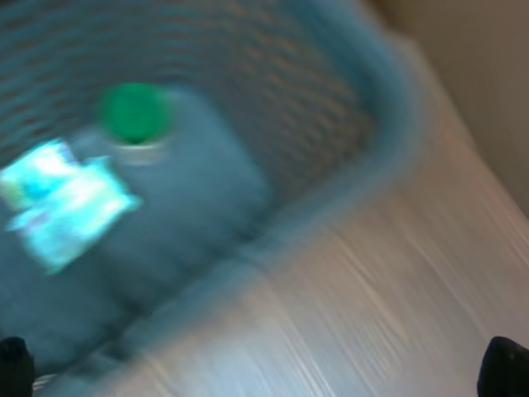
1. how wide would u say the green lid is
7.3 centimeters
